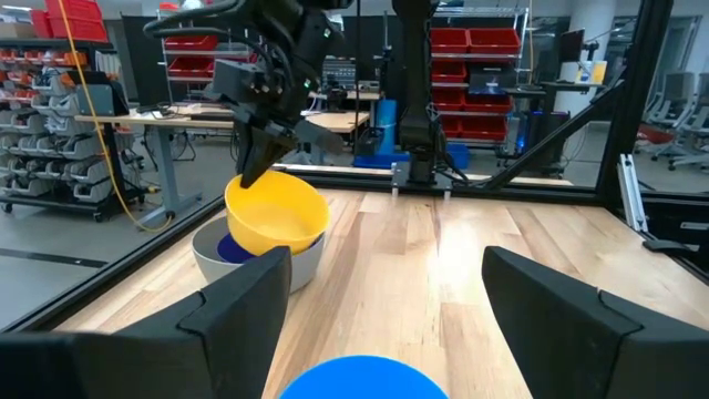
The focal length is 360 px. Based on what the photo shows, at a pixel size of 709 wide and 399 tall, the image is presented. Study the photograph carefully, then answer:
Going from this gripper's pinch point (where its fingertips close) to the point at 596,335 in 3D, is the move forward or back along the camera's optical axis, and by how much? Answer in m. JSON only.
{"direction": "back", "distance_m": 0.046}

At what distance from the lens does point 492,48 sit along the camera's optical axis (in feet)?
11.565

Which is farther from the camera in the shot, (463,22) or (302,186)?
(463,22)

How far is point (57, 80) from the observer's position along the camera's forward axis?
232.7 cm

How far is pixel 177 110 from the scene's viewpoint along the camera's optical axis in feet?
8.305

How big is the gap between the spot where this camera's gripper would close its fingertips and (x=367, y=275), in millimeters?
358

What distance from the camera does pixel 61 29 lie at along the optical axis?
2.390 metres

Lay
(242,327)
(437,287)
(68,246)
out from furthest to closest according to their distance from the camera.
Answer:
(68,246)
(437,287)
(242,327)

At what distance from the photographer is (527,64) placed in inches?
143.76

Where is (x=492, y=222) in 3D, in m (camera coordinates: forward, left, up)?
(0.624, -0.235, -0.034)

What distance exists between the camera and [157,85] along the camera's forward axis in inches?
159.01

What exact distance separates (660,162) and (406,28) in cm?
480.0

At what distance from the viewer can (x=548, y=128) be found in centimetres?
342.3

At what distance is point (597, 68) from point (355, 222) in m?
3.853

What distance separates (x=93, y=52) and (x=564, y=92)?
3971 millimetres

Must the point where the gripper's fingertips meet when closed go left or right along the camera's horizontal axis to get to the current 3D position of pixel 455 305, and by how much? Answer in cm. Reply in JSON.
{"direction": "right", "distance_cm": 10.1}

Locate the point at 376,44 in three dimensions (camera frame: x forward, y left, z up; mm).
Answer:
(3926, -203, 1731)

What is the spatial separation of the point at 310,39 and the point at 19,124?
3.288m

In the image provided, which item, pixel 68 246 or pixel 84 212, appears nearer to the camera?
pixel 68 246

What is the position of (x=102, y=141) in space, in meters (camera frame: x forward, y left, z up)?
(2.370, 1.702, 0.409)

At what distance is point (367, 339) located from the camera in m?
0.351

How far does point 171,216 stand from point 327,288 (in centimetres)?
274.5

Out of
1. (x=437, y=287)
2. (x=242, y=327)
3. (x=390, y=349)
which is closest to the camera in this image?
(x=242, y=327)

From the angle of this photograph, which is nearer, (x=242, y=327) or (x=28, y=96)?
(x=242, y=327)

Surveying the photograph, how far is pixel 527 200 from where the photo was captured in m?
0.726

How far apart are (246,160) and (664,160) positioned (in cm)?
525.9

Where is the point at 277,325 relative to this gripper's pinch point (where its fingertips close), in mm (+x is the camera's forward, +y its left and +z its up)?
(-16, 31, -13)
